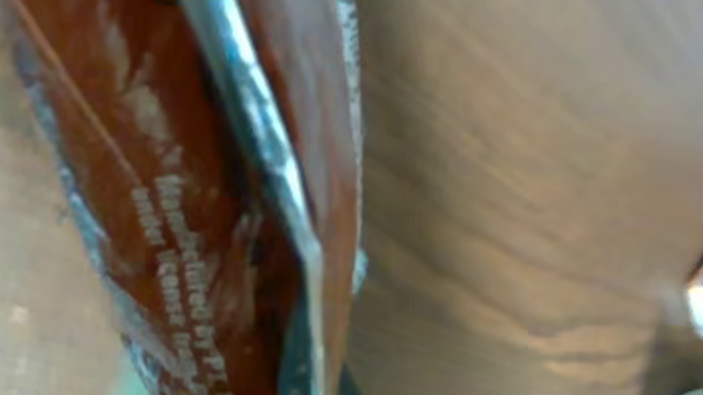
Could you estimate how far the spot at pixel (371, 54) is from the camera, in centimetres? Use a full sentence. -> The range from the camera to the spot at pixel (371, 54) is 26.0 centimetres.
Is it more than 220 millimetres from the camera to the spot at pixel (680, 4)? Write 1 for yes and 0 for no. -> 1
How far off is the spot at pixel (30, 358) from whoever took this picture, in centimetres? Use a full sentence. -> From the viewpoint of this photo, the spot at pixel (30, 358) is 19.5 centimetres away.
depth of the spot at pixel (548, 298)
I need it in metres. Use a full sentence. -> From the viewpoint of this photo, the spot at pixel (548, 298) is 0.376 metres away.
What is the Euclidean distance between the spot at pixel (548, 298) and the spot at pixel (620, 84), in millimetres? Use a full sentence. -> The 3D distance between the spot at pixel (548, 298) and the spot at pixel (620, 84) comes to 125 millimetres.
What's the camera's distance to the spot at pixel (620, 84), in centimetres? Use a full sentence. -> The distance between the lens and the spot at pixel (620, 84) is 37.8 centimetres.
